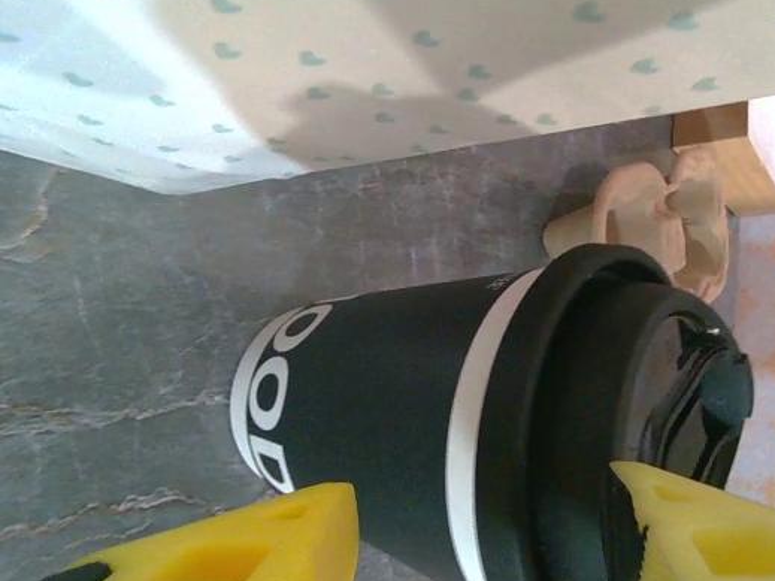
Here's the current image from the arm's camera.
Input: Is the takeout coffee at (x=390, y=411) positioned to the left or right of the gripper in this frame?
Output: left
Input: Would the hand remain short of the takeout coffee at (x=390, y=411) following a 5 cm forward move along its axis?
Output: No
